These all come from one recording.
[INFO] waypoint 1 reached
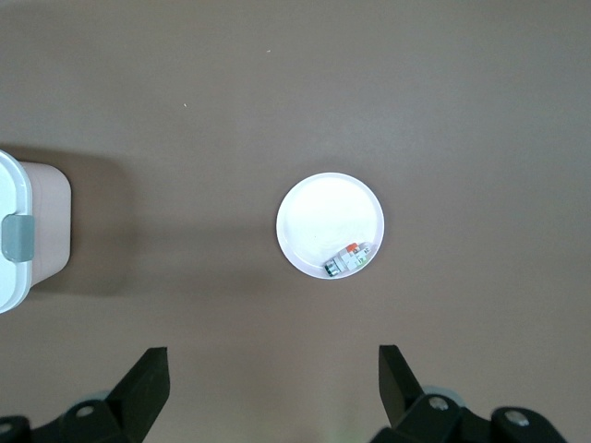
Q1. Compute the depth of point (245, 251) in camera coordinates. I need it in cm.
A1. 63.9 centimetres.

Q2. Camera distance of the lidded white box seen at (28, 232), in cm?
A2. Approximately 48.7 centimetres.

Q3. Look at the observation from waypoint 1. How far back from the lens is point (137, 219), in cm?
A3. It's about 63.5 centimetres away.

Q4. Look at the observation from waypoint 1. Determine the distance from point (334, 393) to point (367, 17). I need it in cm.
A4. ~66.9 centimetres

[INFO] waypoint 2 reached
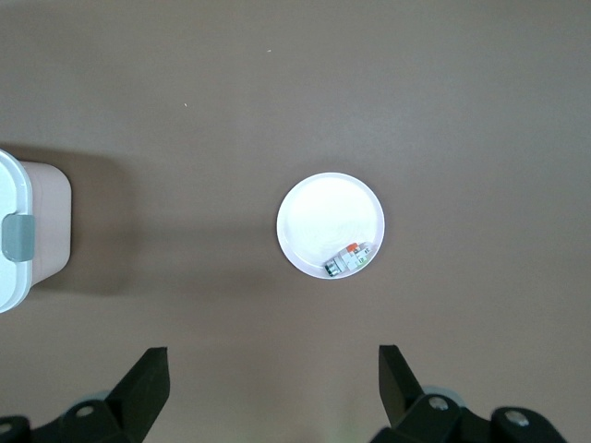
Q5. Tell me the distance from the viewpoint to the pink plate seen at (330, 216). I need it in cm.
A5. It's about 62.5 centimetres away.

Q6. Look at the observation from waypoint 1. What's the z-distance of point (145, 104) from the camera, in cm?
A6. The depth is 60.8 centimetres.

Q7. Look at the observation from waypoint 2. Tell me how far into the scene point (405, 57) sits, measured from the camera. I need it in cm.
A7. The depth is 58.9 centimetres.

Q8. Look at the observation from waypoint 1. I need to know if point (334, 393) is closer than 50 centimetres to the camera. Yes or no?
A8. no

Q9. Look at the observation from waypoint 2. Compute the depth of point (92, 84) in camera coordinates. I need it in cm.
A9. I'd estimate 60.4 centimetres.

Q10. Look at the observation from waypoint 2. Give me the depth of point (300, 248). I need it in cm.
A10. It's about 63.4 centimetres away.

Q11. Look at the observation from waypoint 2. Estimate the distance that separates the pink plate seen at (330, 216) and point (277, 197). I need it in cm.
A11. About 9.7 centimetres, straight-line.

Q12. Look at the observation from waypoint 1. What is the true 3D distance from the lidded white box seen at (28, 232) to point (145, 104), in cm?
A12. ~27.0 centimetres

